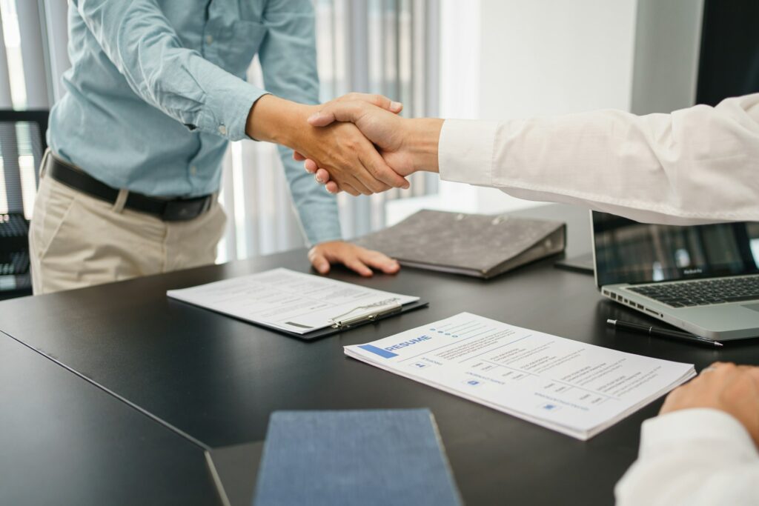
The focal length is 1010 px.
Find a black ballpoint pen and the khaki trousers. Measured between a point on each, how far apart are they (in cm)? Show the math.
Black ballpoint pen: at (663, 333), depth ≈ 112.0 cm
Khaki trousers: at (111, 240), depth ≈ 160.0 cm
Difference in the image plane ≈ 74.9 cm
Depth difference = 160.0 - 112.0 = 48.0 cm
Straight-line distance = √(difference in the image plane² + depth difference²) = √(74.9² + 48.0²) = 89.0 cm
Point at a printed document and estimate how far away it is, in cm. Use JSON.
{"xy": [527, 373], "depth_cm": 101.2}
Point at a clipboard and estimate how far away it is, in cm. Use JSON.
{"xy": [296, 302], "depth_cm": 127.2}
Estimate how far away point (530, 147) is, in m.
1.18
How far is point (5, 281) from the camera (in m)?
1.78
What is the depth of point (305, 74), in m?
1.69
